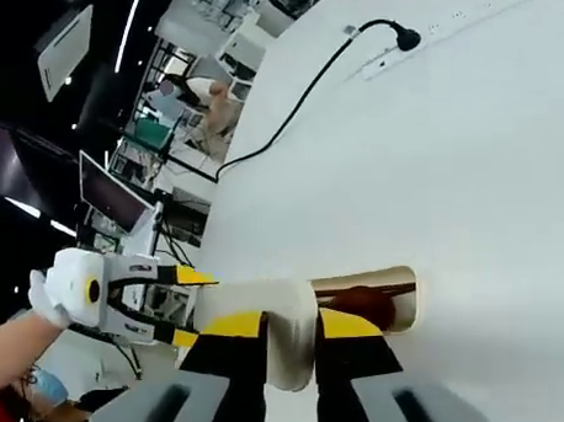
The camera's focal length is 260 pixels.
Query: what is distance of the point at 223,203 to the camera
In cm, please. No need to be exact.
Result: 58 centimeters
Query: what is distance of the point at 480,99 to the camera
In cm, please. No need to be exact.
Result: 18 centimeters
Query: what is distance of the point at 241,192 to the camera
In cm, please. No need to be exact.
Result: 52 centimeters
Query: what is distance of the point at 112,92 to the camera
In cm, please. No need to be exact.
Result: 149 centimeters
